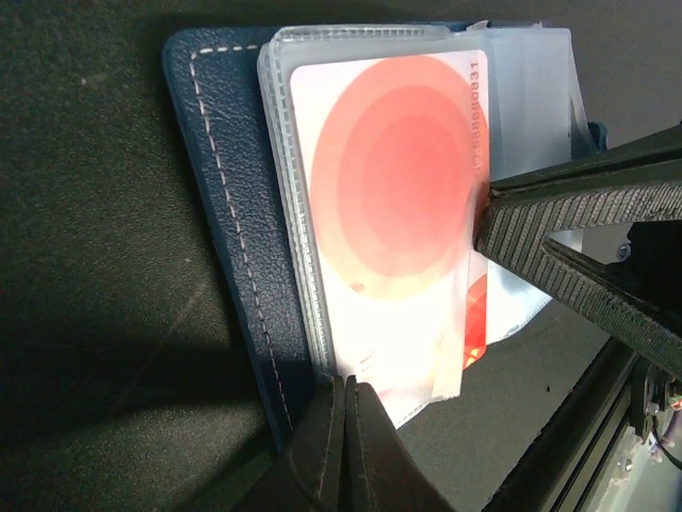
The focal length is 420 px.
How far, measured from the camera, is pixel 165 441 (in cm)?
7.5

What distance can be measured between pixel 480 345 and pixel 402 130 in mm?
73

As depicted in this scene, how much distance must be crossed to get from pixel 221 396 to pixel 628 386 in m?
0.35

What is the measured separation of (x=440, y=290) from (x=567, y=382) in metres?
0.16

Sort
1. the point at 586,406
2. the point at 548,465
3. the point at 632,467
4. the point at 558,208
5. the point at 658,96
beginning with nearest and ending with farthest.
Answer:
the point at 558,208 < the point at 548,465 < the point at 586,406 < the point at 658,96 < the point at 632,467

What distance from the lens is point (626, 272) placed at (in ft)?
0.41

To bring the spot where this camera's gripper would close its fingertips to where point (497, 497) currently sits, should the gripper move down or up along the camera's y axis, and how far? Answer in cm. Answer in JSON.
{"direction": "down", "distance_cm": 8.4}

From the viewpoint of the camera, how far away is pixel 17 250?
0.190ft

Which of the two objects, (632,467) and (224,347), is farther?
(632,467)

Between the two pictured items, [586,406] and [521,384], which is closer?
[521,384]

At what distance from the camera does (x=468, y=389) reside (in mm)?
150

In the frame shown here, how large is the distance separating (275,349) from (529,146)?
9.7 cm

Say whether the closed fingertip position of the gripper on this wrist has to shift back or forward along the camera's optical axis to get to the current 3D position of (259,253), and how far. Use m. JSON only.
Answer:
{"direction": "back", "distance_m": 0.017}

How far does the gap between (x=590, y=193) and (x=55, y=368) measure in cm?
11.3

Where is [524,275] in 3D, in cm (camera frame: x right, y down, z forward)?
(4.8, 0.4, 11.0)

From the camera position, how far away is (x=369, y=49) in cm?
8.1

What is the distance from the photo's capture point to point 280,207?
80mm

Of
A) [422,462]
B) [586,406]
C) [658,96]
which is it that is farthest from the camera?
[658,96]

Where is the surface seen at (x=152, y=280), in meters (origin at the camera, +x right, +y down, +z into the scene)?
(-0.032, 0.003, 0.071)

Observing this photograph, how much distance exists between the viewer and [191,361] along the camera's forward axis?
0.253 feet

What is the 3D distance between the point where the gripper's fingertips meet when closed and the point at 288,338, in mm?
23

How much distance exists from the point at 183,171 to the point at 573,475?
28.2 centimetres

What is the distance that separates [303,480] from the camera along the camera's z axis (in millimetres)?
54

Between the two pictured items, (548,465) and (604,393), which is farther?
(604,393)

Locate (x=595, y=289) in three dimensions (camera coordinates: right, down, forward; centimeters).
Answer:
(6.5, 0.8, 10.7)

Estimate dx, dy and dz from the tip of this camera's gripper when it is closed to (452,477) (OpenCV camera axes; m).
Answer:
(0.039, 0.045, 0.053)

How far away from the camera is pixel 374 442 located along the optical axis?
6.4cm
